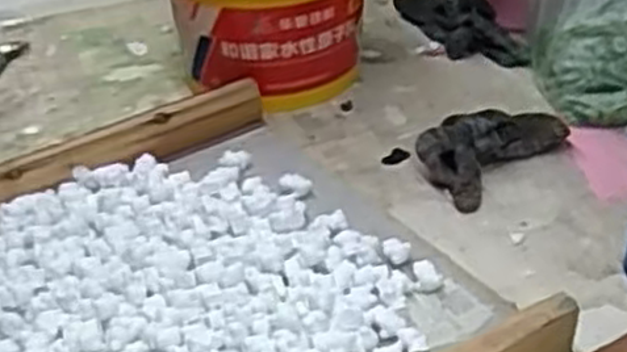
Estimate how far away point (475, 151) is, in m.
0.775
